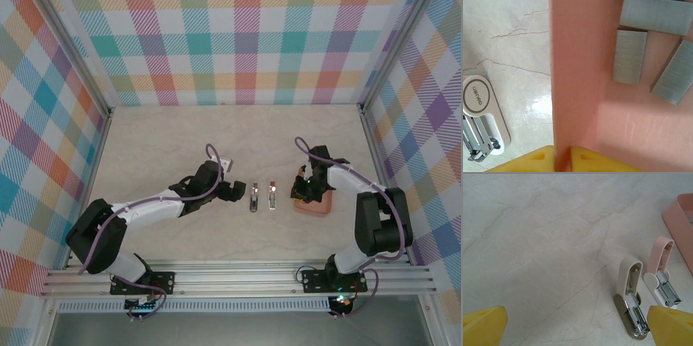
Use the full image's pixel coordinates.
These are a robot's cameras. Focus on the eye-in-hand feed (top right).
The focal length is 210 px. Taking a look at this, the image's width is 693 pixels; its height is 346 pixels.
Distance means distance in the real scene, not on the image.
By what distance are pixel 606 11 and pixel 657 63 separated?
3.2 centimetres

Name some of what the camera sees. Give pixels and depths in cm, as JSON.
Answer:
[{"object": "salmon tray", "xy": [573, 56], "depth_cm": 7.5}]

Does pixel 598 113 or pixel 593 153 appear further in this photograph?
pixel 598 113

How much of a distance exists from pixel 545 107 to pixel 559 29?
7.4cm

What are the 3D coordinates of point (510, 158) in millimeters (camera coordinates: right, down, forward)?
(-53, 58, 165)

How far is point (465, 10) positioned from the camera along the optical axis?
0.12 metres

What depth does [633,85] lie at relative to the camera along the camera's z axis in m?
0.10

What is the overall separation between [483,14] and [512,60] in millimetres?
30

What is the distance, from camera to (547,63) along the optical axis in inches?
4.54

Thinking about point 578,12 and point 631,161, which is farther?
point 631,161

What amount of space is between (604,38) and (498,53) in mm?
66

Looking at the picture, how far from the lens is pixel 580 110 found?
0.299 ft

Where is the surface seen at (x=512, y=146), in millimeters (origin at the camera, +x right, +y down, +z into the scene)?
(-50, 46, 157)

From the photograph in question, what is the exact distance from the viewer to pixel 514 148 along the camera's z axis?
0.516 ft

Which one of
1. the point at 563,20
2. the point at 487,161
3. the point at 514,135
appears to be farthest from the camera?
the point at 487,161

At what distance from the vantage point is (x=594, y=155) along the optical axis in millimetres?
81

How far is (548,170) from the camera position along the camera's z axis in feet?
0.23

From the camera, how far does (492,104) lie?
0.14m
